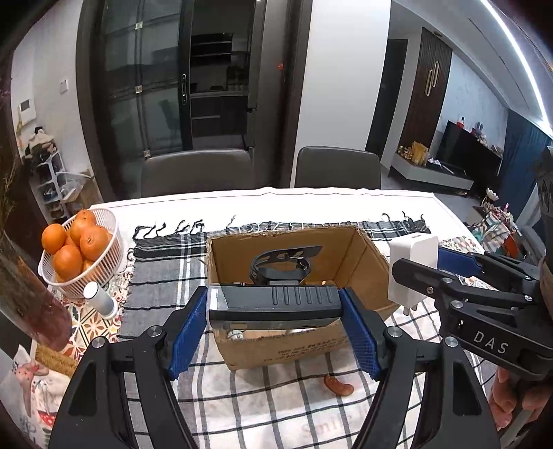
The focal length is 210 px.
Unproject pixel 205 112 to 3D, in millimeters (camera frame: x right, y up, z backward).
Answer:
(-1038, 1853, -2701)

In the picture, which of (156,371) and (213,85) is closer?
(156,371)

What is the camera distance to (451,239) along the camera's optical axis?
1.857 feet

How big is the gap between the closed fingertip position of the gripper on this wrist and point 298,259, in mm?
26

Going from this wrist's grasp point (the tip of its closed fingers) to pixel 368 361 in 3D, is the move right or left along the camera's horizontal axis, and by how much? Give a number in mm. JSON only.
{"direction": "right", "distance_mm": 38}

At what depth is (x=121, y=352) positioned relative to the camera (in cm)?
6.0

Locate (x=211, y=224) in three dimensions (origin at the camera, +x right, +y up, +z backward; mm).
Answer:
(-157, 26, -521)

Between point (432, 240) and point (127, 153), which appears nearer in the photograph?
point (432, 240)

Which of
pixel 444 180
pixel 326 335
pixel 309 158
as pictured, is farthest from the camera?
pixel 444 180

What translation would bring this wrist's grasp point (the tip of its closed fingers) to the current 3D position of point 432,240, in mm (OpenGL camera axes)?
(127, 30, -5)

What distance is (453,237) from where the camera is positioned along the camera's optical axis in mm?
579

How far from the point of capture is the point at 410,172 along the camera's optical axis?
85.64 inches

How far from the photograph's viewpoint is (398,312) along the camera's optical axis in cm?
36.9

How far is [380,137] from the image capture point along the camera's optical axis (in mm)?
2680

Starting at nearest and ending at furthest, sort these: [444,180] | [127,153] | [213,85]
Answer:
[127,153] < [444,180] < [213,85]

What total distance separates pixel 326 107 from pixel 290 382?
150.3 centimetres

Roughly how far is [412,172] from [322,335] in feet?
8.966

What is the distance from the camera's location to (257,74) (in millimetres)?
1201

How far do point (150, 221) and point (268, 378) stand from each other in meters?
0.481

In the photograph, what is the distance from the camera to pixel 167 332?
7.5 centimetres

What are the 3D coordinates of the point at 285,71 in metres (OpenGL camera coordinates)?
(0.078, 1.132, -1.150)

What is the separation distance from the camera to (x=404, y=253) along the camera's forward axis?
0.132 metres

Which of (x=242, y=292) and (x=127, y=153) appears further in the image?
(x=127, y=153)

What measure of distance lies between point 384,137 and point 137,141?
3.067 meters

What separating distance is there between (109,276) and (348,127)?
1627 millimetres

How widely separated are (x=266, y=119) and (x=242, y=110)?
172.7cm

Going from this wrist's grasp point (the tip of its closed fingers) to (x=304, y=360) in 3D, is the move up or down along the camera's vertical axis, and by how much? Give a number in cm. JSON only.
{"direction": "down", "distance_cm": 17.0}
